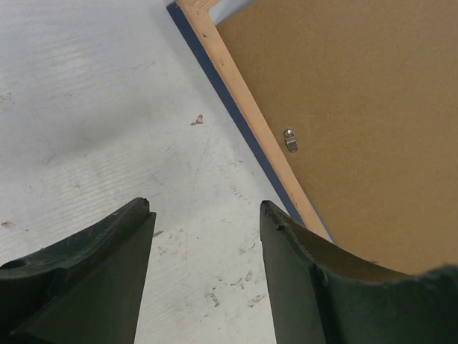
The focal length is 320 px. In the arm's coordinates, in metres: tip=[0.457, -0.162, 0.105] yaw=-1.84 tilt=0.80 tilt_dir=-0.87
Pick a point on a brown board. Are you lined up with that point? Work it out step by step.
Brown board: pixel (433, 183)
Spot straight below the gripper: (142, 164)
Error right in the image ≈ 0.232 m
Error up in the image ≈ -0.026 m
Image right, in the arm's axes = (cos(yaw), sin(yaw)) = (cos(-1.84), sin(-1.84)) = (-0.266, -0.964)
Image up, in the arm's axes = (-sin(yaw), cos(yaw)) = (0.964, -0.266)
Move = error right × image right + error up × image up = 0.232 × (-0.266, -0.964) + (-0.026) × (0.964, -0.266) = (-0.087, -0.217) m
New position = tip + move = (0.457, -0.162) + (-0.087, -0.217) = (0.370, -0.379) m
Distance to move = √((-0.087)² + (-0.217)²) = 0.234 m
Lined up (within 0.02 m)? 0.234 ≥ 0.02, so no
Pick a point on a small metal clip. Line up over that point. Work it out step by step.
Small metal clip: pixel (288, 134)
Spot straight below the gripper: (142, 164)
Error right in the image ≈ 0.121 m
Error up in the image ≈ 0.015 m
Image right, in the arm's axes = (cos(yaw), sin(yaw)) = (cos(-1.84), sin(-1.84)) = (-0.266, -0.964)
Image up, in the arm's axes = (-sin(yaw), cos(yaw)) = (0.964, -0.266)
Move = error right × image right + error up × image up = 0.121 × (-0.266, -0.964) + 0.015 × (0.964, -0.266) = (-0.018, -0.121) m
New position = tip + move = (0.457, -0.162) + (-0.018, -0.121) = (0.439, -0.283) m
Distance to move = √((-0.018)² + (-0.121)²) = 0.122 m
Lined up before moving (within 0.02 m)? 0.122 ≥ 0.02, so no
